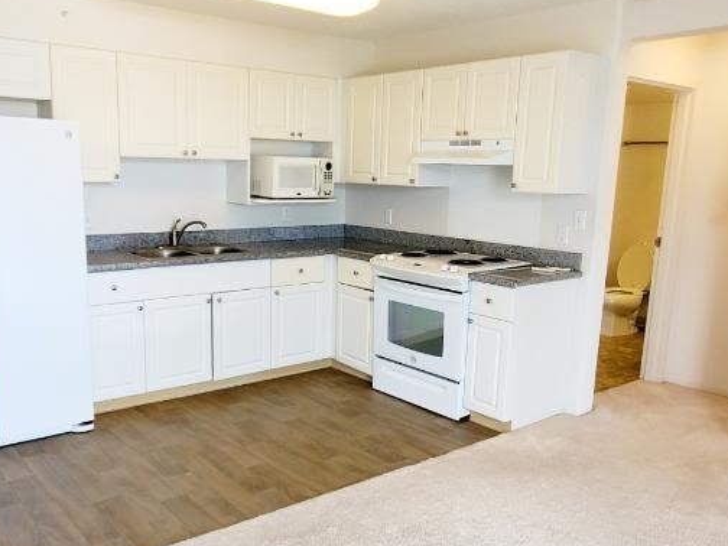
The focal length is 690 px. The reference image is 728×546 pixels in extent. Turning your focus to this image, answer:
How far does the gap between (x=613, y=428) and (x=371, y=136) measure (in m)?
2.48

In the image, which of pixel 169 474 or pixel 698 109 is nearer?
pixel 169 474

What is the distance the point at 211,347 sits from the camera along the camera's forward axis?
14.2 feet

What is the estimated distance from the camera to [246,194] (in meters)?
4.82

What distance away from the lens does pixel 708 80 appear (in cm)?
470

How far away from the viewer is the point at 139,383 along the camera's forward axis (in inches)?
160

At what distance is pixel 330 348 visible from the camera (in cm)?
495

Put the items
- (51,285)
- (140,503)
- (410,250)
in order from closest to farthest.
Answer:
(140,503) → (51,285) → (410,250)

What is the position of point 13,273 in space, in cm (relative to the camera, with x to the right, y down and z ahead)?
(-177, 1, 335)

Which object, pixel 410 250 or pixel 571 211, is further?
pixel 410 250

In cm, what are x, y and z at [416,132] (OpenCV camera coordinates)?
(33, -91, 456)

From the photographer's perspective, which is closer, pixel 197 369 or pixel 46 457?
pixel 46 457

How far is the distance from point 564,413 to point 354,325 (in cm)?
147

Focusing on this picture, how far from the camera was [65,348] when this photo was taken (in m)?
3.56

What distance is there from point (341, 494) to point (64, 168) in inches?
84.1

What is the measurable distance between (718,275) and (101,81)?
413 cm

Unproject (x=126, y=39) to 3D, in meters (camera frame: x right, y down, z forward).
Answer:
(-1.44, -1.39, 4.08)

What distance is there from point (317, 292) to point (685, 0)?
2742 millimetres

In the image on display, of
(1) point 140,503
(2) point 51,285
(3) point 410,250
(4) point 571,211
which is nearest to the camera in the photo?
(1) point 140,503

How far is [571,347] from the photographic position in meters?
4.15

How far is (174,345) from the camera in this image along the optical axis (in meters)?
4.17

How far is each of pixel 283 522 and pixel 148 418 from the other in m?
1.48

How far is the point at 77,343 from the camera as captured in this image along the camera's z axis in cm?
360
